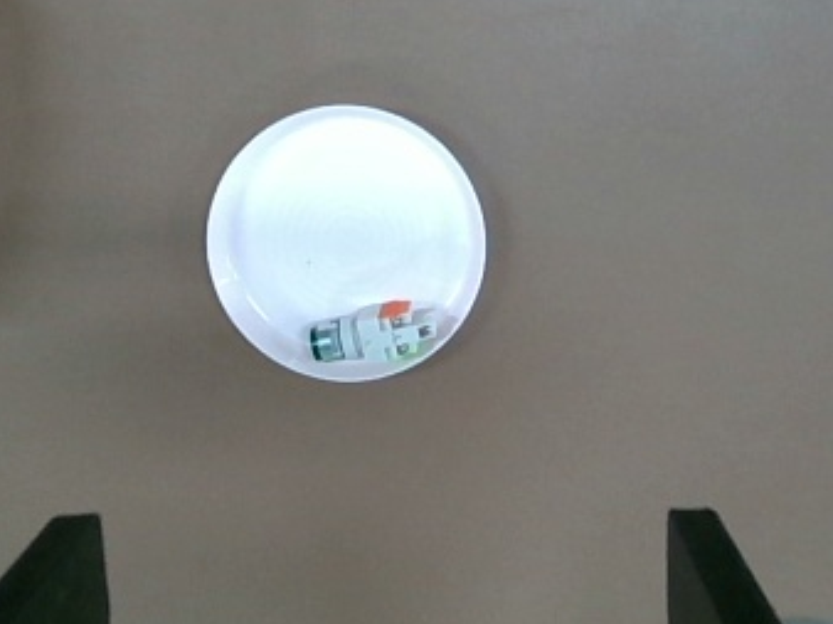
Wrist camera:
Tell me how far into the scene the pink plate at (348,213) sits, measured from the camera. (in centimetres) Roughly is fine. 64
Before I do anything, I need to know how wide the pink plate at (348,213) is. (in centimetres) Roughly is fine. 18
